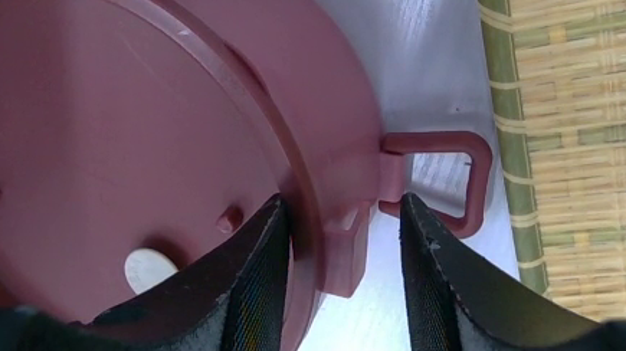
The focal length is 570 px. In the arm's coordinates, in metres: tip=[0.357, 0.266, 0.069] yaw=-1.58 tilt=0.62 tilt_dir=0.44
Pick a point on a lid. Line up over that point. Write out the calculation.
Lid: at (111, 135)
Where the gripper would land: (382, 151)
Offset right in the picture ≈ -0.078 m
Offset up in the picture ≈ 0.007 m
Picture right, in the arm's axes = (cos(yaw), sin(yaw)) = (cos(-1.58), sin(-1.58)) = (-0.009, -1.000)
Picture up, in the arm's axes = (-sin(yaw), cos(yaw)) = (1.000, -0.009)
Move = offset right × picture right + offset up × picture up = -0.078 × (-0.009, -1.000) + 0.007 × (1.000, -0.009) = (0.008, 0.078) m
Goal = tip + move = (0.357, 0.266) + (0.008, 0.078) = (0.365, 0.344) m
Length of the move = √(0.008² + 0.078²) = 0.078 m
Lined up before the move (within 0.02 m)? 0.078 ≥ 0.02, so no
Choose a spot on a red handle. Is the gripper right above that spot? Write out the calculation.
Red handle: at (443, 141)
Where the gripper would land: (382, 151)
Offset right in the picture ≈ 0.018 m
Offset up in the picture ≈ 0.002 m
Picture right, in the arm's axes = (cos(yaw), sin(yaw)) = (cos(-1.58), sin(-1.58)) = (-0.009, -1.000)
Picture up, in the arm's axes = (-sin(yaw), cos(yaw)) = (1.000, -0.009)
Move = offset right × picture right + offset up × picture up = 0.018 × (-0.009, -1.000) + 0.002 × (1.000, -0.009) = (0.002, -0.018) m
Goal = tip + move = (0.357, 0.266) + (0.002, -0.018) = (0.359, 0.248) m
Length of the move = √(0.002² + (-0.018)²) = 0.018 m
Lined up (within 0.02 m)? 0.018 < 0.02, so yes
